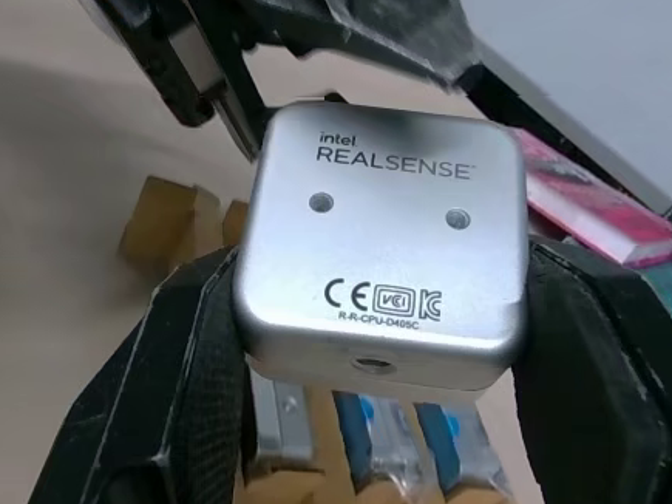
Question: Looking at this photo, what's the depth of the spot at pixel (210, 221)?
Answer: roughly 29.3 cm

Question: Need to know the nearer one: the spot at pixel (620, 300) or the spot at pixel (431, 152).
Answer: the spot at pixel (620, 300)

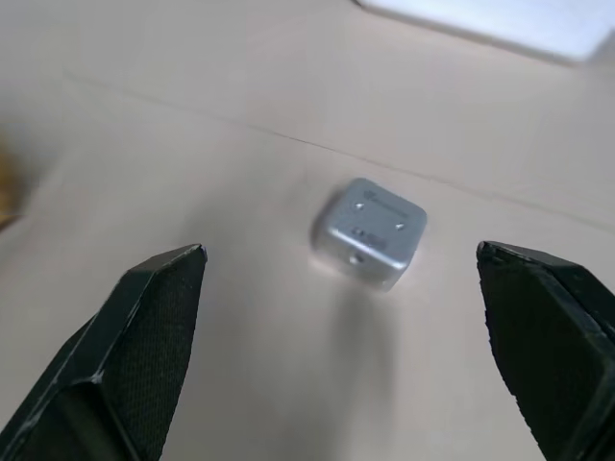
Question: Looking at this photo, what's the depth of the spot at pixel (332, 440)?
Answer: roughly 13.4 cm

Question: Need to know the nearer one: the spot at pixel (141, 419) or the spot at pixel (349, 286).
Answer: the spot at pixel (141, 419)

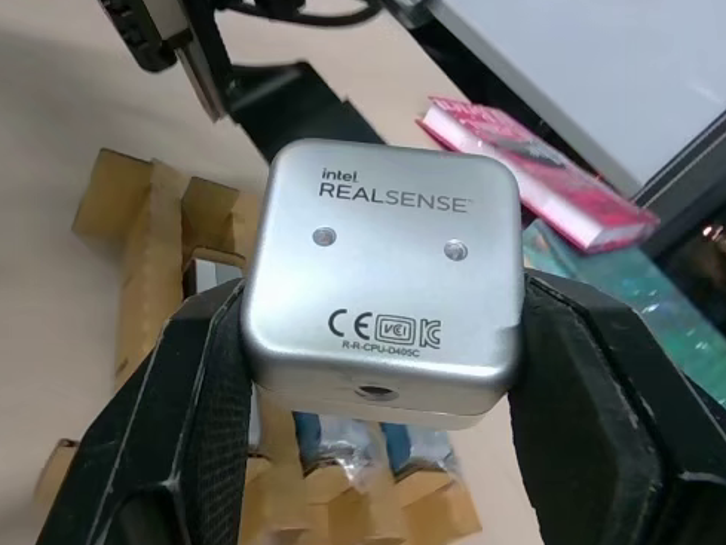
Question: Looking at this photo, what's the depth of the spot at pixel (593, 262)?
Answer: roughly 55.9 cm

Question: Need to know the nearer one: the spot at pixel (318, 429) or the spot at pixel (475, 300).
Answer: the spot at pixel (475, 300)

